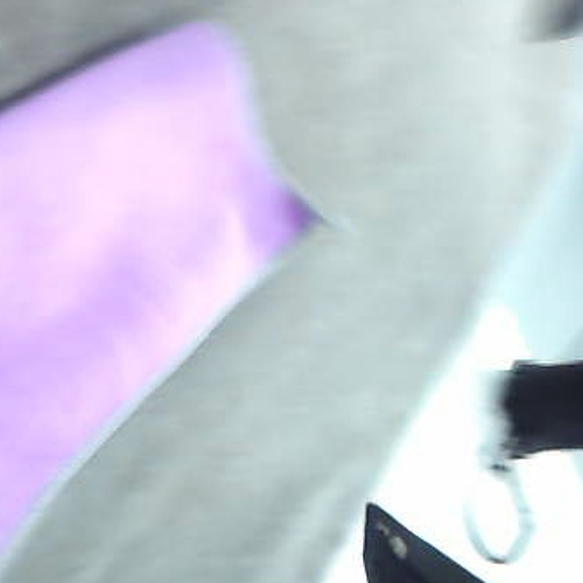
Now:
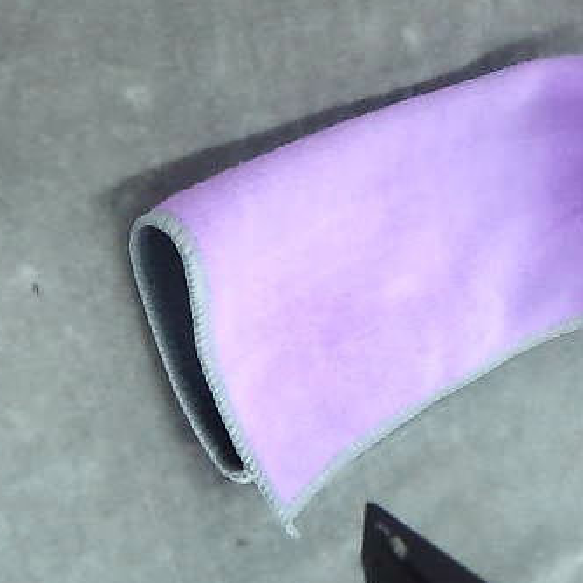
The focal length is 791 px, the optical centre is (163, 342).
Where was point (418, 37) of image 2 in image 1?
[1, 43]
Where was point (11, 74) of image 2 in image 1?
out of view
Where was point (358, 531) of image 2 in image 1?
[95, 555]
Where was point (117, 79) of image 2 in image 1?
out of view
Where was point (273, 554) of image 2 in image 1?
out of view
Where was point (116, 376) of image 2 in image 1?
out of view
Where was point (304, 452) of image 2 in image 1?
out of view
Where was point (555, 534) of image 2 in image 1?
[302, 480]
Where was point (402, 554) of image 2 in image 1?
on the gripper
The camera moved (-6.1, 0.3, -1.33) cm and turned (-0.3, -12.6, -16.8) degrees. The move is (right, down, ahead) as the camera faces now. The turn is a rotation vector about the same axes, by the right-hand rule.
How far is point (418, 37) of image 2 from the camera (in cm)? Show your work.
Match in image 1: (1, 43)
Lens distortion: small
With the camera's turn undone = (1, 43) rotated by (0.3, 12.6, 16.8) degrees = (267, 32)
Shift in x = 267 - 418 = -151 px
Pixels from centre = 267 - 163 = 104 px
Depth = (focal length · move right - pixels from centre · move ahead) / shift = (791 · (-6.1) - 104 · (-1.33)) / (-151) = (-4825.1 - (-138.32)) / (-151) = -4686.78 / (-151) = 31.0 cm
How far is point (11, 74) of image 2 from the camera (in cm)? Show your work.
Match in image 1: out of view, so can't triangulate
Depth by eye ≈ 23.5 cm
